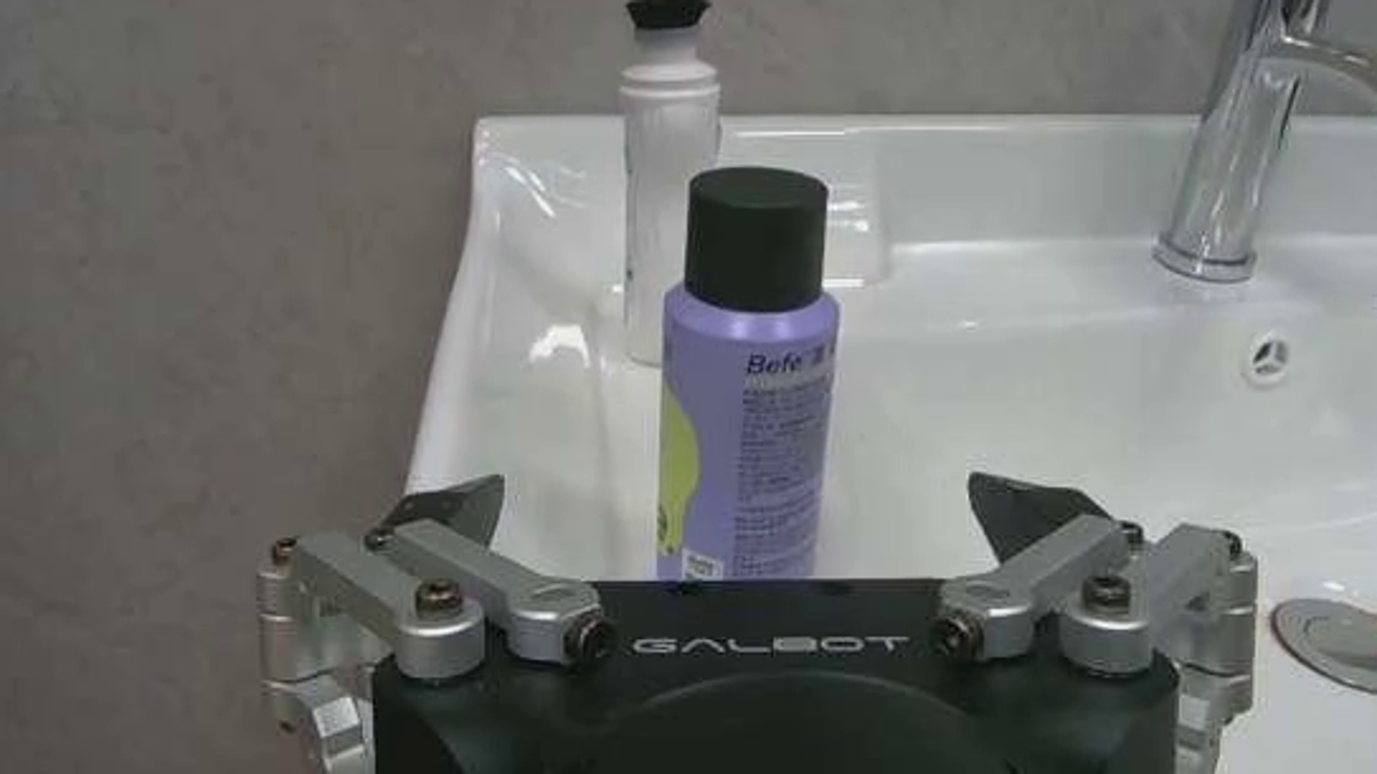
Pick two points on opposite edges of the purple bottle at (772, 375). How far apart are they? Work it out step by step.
Real size ~ 4.2 cm
Opposite edges: (663, 372), (833, 377)
Size in the image = sqrt((833 - 663)**2 + (377 - 372)**2) = 170 px
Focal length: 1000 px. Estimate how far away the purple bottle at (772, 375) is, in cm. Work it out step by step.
Depth = focal length * real size / size in the image = 1000 * 4.2 / 170 = 24.7 cm
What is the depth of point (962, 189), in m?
0.558
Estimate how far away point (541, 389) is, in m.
0.362
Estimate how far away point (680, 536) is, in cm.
26.4
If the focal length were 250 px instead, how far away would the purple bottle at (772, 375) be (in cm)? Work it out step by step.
Depth = focal length * real size / size in the image = 250 * 4.2 / 170 = 6.2 cm
